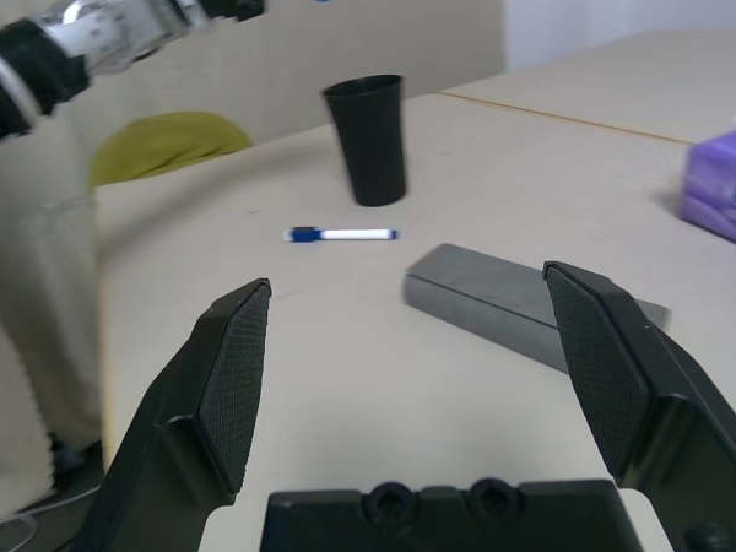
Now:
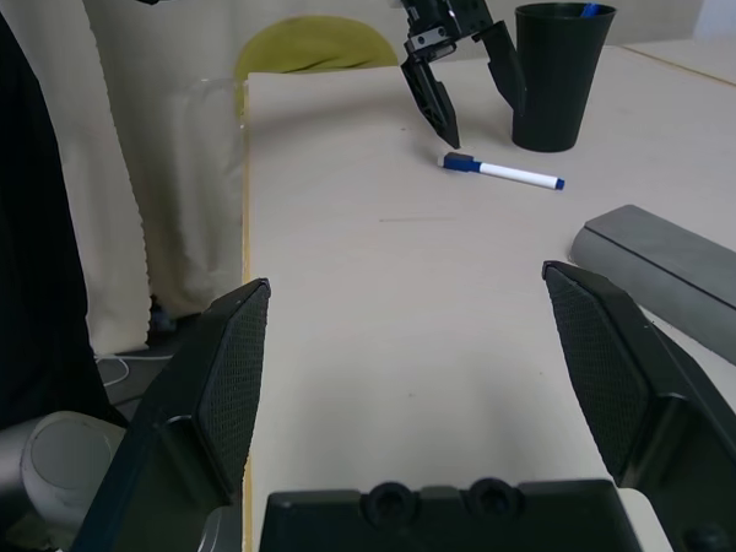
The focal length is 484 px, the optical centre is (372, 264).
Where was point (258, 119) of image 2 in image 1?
[109, 233]
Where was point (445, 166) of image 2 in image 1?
[292, 240]
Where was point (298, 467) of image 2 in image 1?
out of view
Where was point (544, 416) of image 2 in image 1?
[389, 459]
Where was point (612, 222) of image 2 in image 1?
[429, 263]
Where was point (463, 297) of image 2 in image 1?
[313, 366]
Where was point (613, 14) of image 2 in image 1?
[400, 82]
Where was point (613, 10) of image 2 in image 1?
[400, 78]
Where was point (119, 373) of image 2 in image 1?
[23, 534]
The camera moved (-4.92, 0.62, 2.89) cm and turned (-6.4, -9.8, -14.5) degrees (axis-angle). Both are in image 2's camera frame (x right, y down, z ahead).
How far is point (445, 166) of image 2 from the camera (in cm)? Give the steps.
Match in image 1: (292, 240)
Lens distortion: small
Without the rotation = (292, 240) rotated by (6.4, 9.8, 14.5) degrees = (390, 177)
Shift in x = 390 - 445 = -55 px
Pixels from centre = 390 - 372 = 18 px
Depth = (focal length * move right - pixels from centre * move ahead) / shift = (484 * (-4.92) - 18 * 2.89) / (-55) = (-2381.28 - 52.02) / (-55) = -2433.3 / (-55) = 44.2 cm
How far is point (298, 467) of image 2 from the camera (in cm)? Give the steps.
Match in image 1: out of view, so can't triangulate
Estimated depth: about 20.2 cm
